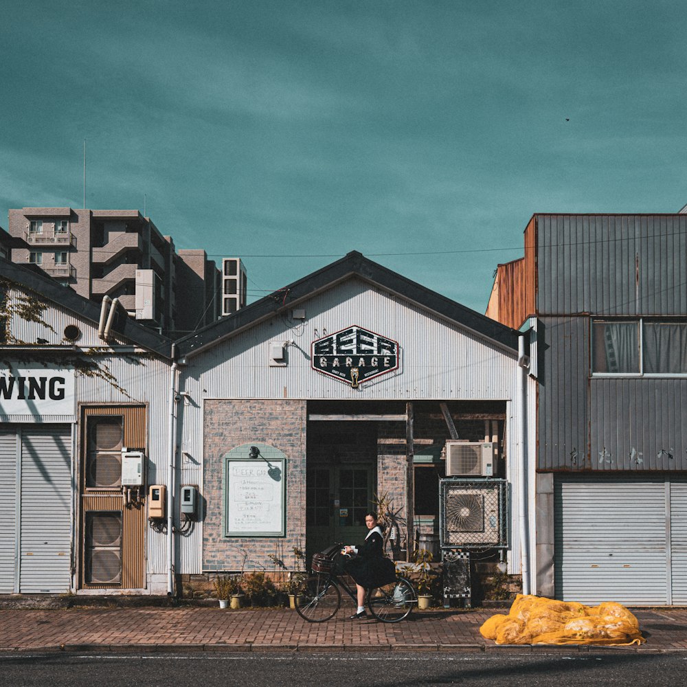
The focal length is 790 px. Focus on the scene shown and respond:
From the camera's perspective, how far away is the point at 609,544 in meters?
14.7

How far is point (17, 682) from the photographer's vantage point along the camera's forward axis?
9523mm

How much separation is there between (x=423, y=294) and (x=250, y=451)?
439cm

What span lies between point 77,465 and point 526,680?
29.9 feet

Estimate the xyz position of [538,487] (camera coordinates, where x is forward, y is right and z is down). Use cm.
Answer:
(1466, 361, 267)

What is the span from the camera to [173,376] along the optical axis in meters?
14.9

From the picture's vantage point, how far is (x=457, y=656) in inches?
436

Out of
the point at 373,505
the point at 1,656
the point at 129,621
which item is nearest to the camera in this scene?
the point at 1,656

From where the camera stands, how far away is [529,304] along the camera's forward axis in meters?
15.2

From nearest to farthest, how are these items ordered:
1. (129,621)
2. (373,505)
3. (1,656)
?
(1,656) < (129,621) < (373,505)

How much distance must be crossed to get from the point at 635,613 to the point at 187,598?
8.09 metres

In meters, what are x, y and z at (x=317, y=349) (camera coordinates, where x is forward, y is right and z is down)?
(15.05, -0.50, 0.11)

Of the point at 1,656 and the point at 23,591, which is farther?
the point at 23,591

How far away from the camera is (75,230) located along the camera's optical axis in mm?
63062

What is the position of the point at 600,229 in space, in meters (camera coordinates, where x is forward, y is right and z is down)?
(14.84, 4.82, -2.13)

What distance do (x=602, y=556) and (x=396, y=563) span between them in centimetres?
381

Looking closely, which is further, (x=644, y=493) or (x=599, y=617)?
(x=644, y=493)

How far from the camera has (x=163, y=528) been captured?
48.3 feet

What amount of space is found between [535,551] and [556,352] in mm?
3692

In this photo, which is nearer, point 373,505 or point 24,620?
point 24,620

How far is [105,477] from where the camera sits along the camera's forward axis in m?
15.0

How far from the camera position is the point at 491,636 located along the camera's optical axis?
1187 centimetres

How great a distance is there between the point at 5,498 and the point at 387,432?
755 cm
